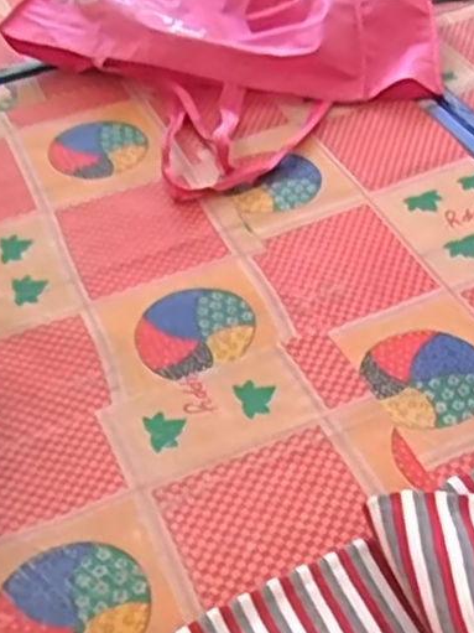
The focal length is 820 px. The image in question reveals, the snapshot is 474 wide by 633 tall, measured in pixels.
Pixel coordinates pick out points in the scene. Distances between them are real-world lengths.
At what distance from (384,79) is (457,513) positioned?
655 millimetres

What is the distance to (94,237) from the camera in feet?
2.909

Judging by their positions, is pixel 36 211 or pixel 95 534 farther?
pixel 36 211

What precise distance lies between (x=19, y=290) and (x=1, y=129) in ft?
0.994

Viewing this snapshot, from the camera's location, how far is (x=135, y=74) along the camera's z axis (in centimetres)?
108.1

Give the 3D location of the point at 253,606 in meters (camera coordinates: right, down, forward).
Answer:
(0.011, 0.200, 0.557)

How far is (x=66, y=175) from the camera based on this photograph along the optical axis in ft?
3.192

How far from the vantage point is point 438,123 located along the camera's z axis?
0.999 meters

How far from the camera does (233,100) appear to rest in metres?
1.049

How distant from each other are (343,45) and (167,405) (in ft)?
1.838

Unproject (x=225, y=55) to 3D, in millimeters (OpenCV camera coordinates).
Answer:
(-12, -315, 1036)

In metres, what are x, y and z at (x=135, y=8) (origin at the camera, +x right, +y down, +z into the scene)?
(-0.128, -0.394, 1.112)

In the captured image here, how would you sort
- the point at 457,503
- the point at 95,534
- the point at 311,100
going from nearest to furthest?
1. the point at 457,503
2. the point at 95,534
3. the point at 311,100

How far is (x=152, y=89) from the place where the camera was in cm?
109.0

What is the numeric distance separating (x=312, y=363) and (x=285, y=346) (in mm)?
34

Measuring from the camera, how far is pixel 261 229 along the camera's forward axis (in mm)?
881

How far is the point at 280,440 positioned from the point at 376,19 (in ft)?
2.129

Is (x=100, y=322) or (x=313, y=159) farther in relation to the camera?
(x=313, y=159)

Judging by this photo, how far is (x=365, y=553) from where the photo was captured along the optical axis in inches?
22.81

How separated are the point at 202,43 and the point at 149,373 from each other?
48.7cm

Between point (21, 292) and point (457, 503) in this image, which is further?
point (21, 292)

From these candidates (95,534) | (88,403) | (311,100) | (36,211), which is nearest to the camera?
(95,534)

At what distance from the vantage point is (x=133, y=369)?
0.750 m
